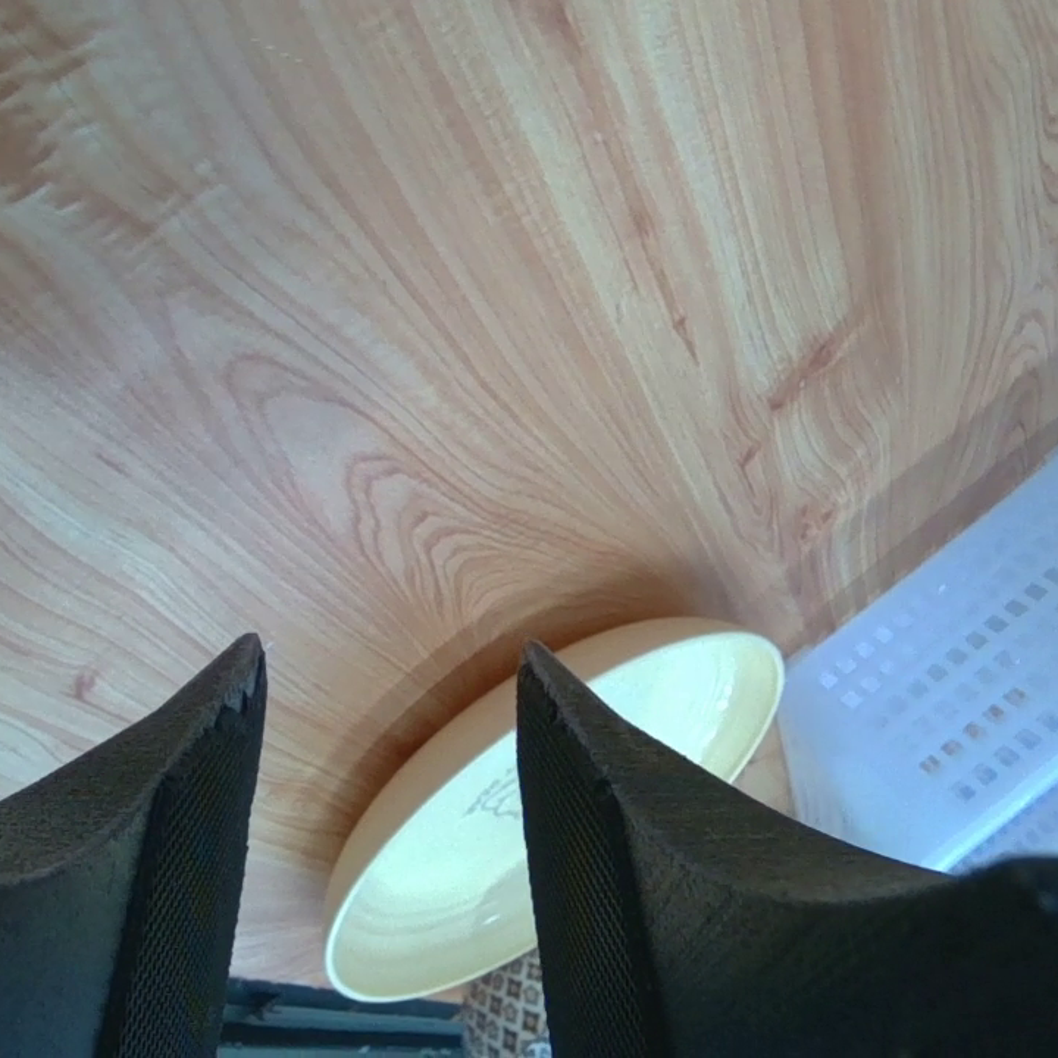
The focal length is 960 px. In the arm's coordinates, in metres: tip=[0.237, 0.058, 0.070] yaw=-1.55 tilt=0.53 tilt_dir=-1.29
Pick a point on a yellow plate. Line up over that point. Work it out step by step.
Yellow plate: at (445, 869)
Going straight down, the gripper lands at: (230, 438)
Offset right in the picture ≈ 0.065 m
Offset up in the picture ≈ -0.239 m
Picture right, in the arm's axes = (cos(yaw), sin(yaw)) = (cos(-1.55), sin(-1.55)) = (0.021, -1.000)
Picture up, in the arm's axes = (-sin(yaw), cos(yaw)) = (1.000, 0.021)
Move = offset right × picture right + offset up × picture up = 0.065 × (0.021, -1.000) + (-0.239) × (1.000, 0.021) = (-0.238, -0.070) m
Goal = tip + move = (0.237, 0.058) + (-0.238, -0.070) = (-0.001, -0.012) m
Length of the move = √((-0.238)² + (-0.070)²) = 0.248 m
Lined up to begin with (within 0.02 m)? 0.248 ≥ 0.02, so no
